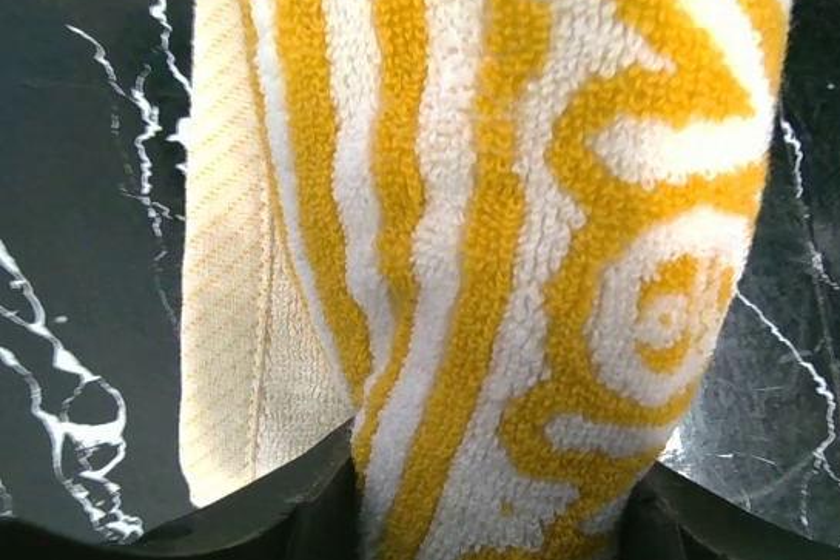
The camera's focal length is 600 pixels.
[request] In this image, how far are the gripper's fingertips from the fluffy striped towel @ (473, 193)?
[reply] 3.4 inches
